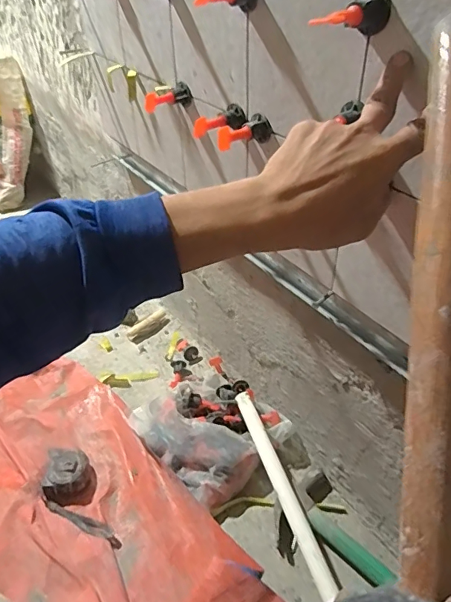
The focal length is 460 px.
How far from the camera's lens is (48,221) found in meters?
0.28

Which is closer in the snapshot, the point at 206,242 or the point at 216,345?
the point at 206,242

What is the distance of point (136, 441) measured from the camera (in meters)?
0.82

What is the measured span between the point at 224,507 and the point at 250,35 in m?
0.65

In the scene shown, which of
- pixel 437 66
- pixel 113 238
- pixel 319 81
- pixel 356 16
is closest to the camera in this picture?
pixel 437 66

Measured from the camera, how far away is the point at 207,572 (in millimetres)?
652

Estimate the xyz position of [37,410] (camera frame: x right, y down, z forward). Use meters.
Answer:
(-0.342, 0.196, 0.862)

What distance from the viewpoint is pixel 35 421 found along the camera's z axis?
0.84m

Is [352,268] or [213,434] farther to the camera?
[213,434]

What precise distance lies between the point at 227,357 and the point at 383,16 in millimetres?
657

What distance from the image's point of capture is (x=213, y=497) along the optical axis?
729 mm

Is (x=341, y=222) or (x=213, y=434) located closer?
(x=341, y=222)

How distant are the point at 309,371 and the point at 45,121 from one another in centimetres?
103.4

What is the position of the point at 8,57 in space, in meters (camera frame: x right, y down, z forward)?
(-0.592, -0.661, 1.204)

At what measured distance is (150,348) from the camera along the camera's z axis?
3.255 ft

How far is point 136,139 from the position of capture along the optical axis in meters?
0.76

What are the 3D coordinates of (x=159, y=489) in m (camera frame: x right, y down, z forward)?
(-0.104, 0.295, 0.763)

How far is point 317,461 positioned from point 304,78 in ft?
1.91

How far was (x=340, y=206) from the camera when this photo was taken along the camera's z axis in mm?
292

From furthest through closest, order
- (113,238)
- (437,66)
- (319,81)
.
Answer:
(319,81), (113,238), (437,66)

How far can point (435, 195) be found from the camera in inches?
8.55

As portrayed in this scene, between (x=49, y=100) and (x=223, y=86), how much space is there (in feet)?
2.63

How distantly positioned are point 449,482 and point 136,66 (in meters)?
0.67
